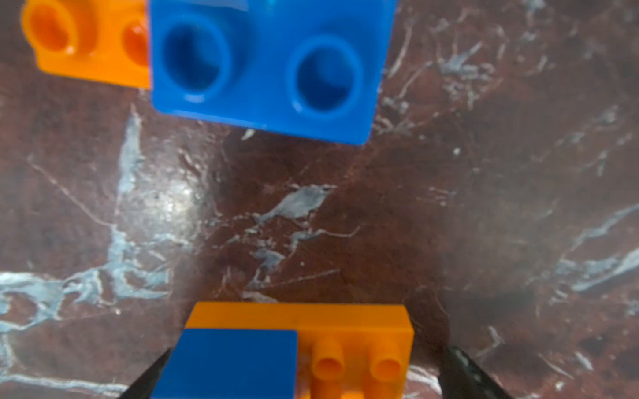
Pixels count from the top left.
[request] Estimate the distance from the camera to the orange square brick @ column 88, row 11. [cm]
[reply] 5.2
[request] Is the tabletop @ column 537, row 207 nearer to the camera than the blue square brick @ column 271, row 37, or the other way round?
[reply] blue square brick
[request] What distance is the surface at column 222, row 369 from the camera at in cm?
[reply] 7.0
